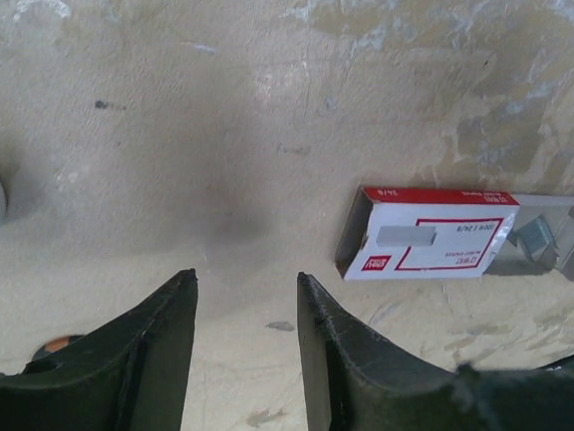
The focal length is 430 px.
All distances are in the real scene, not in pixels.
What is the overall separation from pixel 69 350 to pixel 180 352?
0.040 m

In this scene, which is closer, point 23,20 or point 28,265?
point 23,20

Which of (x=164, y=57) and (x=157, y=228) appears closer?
(x=164, y=57)

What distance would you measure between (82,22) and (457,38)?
0.113 metres

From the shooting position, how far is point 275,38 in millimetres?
125

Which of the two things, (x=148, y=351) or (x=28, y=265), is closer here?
(x=148, y=351)

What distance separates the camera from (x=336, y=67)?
0.444ft

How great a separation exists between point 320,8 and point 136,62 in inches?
2.16

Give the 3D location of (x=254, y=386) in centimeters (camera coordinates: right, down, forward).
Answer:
(-1.7, 8.9, 22.5)

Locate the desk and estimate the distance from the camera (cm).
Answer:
(239, 86), 13.1 cm

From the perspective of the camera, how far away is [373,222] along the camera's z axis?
15.9 centimetres

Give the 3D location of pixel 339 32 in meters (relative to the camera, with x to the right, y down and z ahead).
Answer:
(0.016, -0.055, 0.129)

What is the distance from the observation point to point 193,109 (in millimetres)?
131

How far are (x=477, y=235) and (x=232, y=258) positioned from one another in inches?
3.96

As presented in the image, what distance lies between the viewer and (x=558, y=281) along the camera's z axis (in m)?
0.236

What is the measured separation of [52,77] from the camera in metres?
0.116

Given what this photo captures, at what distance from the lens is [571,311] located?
0.258 meters

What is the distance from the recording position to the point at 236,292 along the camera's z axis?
182 mm
